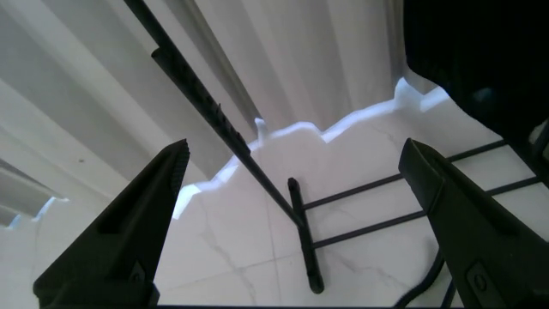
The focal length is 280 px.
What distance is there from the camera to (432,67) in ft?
2.131

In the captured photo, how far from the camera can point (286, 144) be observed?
1.127 meters

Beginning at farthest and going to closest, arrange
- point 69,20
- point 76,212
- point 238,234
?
point 76,212 → point 238,234 → point 69,20

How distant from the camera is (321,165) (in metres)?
1.026

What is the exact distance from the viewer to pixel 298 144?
43.65 inches

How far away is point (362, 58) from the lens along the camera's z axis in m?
0.977

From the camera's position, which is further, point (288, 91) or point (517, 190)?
point (288, 91)

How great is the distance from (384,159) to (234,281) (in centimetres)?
64.6

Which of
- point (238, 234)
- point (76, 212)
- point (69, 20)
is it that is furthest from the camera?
point (76, 212)

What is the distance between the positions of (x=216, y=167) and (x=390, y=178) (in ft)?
2.218

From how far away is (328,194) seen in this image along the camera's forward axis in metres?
0.956

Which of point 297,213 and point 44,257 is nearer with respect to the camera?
point 297,213

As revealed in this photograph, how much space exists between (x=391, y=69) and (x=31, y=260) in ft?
5.616

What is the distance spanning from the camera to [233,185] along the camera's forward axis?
1.106m

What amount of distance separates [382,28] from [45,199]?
5.679 feet

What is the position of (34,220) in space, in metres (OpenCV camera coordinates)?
(-1.184, 0.309, 1.388)

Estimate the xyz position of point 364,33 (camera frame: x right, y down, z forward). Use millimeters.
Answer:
(308, -412, 914)

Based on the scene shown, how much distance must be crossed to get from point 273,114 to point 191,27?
0.444 meters

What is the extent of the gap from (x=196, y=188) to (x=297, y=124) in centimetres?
50.0

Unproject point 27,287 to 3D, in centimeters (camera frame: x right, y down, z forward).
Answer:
(-101.0, 53.6, 115.2)

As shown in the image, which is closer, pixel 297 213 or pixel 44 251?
pixel 297 213

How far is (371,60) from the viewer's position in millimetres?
985

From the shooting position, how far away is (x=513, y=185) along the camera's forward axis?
30.33 inches
